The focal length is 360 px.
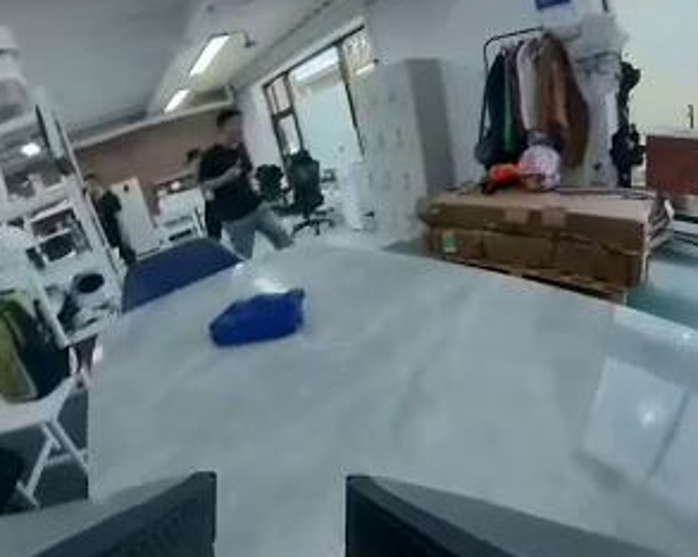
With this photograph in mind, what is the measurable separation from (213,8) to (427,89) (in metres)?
2.213

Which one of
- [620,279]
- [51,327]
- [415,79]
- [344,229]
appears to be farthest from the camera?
[344,229]

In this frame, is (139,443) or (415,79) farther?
(415,79)

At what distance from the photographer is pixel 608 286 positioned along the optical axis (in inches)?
66.59

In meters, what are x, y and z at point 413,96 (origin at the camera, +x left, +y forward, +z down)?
(-0.622, 3.176, -1.664)

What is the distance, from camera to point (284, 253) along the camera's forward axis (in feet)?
3.233

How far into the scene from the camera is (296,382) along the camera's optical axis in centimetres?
44.5

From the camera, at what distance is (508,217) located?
1938 mm

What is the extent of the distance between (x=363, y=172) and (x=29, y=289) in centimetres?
391.3

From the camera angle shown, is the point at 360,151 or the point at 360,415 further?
the point at 360,151

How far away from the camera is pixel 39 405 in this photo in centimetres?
95.1

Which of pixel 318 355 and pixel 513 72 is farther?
pixel 513 72

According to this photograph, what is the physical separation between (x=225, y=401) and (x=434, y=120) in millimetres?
3531

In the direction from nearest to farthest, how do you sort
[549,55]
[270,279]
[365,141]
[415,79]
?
1. [270,279]
2. [549,55]
3. [415,79]
4. [365,141]

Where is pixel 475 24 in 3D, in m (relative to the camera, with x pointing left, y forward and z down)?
(-1.150, 2.785, -2.177)

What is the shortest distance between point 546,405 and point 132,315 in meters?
0.835

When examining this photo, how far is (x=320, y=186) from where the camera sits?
5.127m

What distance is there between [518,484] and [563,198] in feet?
6.709

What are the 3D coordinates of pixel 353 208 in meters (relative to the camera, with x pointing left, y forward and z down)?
(-0.070, 4.617, -0.900)

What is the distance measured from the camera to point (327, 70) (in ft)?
15.794

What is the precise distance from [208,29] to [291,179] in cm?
229.2

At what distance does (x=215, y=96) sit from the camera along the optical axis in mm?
5582

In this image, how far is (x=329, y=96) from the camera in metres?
4.993
